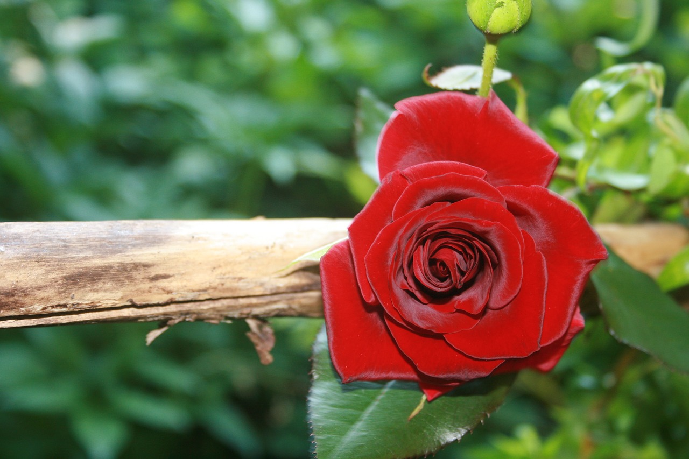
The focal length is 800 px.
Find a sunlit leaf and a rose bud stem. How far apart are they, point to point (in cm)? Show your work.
Sunlit leaf: pixel (462, 77), depth ≈ 28.5 cm
Rose bud stem: pixel (489, 64), depth ≈ 26.5 cm
Difference in the image plane ≈ 0.6 cm
Depth difference = 28.5 - 26.5 = 2.0 cm
Distance = √(difference in the image plane² + depth difference²) = √(0.6² + 2.0²) = 2.1 cm
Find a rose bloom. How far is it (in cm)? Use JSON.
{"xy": [457, 252], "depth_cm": 25.0}
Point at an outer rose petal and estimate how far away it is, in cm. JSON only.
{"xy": [465, 138], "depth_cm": 25.6}
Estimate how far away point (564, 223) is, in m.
0.245
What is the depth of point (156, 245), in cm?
27.6
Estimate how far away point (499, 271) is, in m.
0.246
